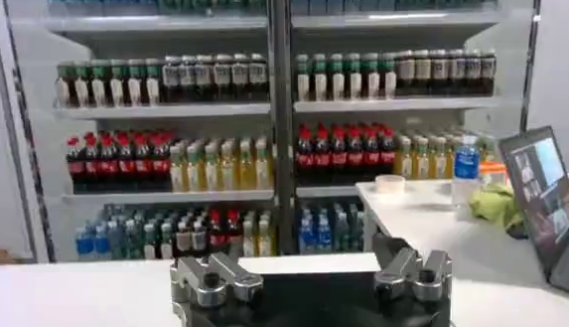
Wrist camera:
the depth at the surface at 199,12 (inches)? 54.8 inches.
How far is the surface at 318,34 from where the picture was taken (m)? 1.492 meters.
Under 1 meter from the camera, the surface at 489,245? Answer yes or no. Yes.
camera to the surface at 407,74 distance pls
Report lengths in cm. 136.0 centimeters.
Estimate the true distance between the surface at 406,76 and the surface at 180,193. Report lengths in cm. 106.5 centimeters.
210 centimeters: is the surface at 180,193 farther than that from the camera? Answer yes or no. No.
